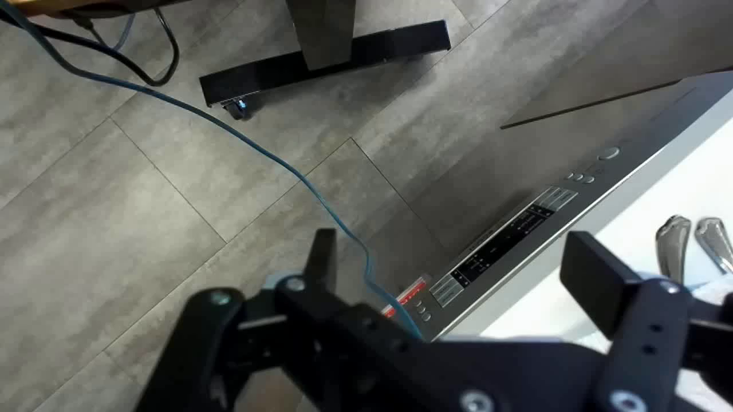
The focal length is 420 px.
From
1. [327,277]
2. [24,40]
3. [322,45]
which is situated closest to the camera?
[327,277]

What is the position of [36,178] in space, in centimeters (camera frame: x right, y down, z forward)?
(-89.4, -7.8, 113.3)

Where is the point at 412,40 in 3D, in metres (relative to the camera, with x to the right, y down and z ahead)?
(0.109, -0.418, 1.052)

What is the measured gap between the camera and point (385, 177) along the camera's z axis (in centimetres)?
120.3

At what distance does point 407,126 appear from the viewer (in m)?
1.194

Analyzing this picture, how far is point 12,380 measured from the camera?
118.0 cm

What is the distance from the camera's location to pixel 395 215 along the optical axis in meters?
1.213

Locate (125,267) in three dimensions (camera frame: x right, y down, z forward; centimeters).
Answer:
(-67.9, 16.7, 117.4)

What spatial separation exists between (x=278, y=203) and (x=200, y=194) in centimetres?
21.5

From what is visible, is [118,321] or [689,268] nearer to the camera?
[689,268]

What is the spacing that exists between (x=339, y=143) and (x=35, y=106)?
0.809 metres

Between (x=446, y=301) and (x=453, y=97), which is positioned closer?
(x=446, y=301)

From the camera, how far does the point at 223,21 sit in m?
1.114

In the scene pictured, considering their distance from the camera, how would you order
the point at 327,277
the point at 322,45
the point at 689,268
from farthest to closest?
the point at 322,45 → the point at 689,268 → the point at 327,277

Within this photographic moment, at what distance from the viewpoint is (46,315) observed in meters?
1.171

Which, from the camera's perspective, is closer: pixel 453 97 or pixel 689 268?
pixel 689 268

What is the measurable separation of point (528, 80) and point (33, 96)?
4.409 ft

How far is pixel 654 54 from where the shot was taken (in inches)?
27.55

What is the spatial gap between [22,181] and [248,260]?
2.070 ft

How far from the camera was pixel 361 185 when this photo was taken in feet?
3.942

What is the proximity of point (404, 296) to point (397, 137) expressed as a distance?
2.425ft

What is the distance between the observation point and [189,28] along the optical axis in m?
1.110

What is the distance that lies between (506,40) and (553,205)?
0.903 metres
